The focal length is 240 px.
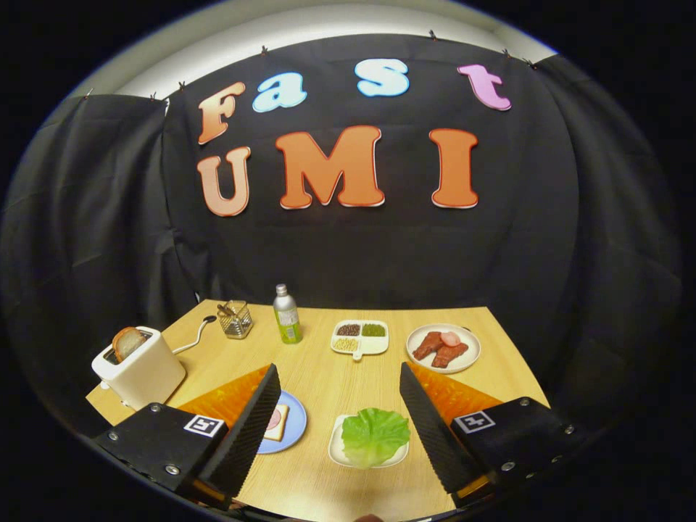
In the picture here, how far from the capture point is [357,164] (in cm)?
73.4

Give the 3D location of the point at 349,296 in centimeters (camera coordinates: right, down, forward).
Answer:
(0.5, 15.4, 89.9)

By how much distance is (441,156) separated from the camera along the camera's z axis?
2.220 feet

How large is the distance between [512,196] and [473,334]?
566 millimetres

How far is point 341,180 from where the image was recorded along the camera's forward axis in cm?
76.2

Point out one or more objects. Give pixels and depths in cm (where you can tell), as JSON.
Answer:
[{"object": "wire holder", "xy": [235, 320]}, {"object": "white toaster", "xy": [141, 370]}, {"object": "green lettuce leaf", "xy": [375, 434]}, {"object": "blue plate", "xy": [292, 428], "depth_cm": 33.3}, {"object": "small white tray", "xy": [337, 451]}, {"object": "metal bottle", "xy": [286, 314], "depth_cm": 60.4}]

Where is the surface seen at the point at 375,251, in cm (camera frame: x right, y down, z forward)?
(9.5, -4.0, 82.4)

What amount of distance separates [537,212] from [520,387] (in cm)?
69.9

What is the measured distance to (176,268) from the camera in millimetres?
996

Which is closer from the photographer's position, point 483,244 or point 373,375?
point 373,375

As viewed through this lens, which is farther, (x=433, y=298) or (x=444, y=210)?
(x=433, y=298)

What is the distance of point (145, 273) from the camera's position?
33.59 inches

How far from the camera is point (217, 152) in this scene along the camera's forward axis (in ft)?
2.693

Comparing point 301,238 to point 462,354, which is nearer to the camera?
point 462,354

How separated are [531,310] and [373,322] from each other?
0.719 meters

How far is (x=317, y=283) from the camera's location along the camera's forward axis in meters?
0.915

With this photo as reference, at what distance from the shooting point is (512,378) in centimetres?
40.4

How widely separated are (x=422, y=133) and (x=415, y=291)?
640 millimetres
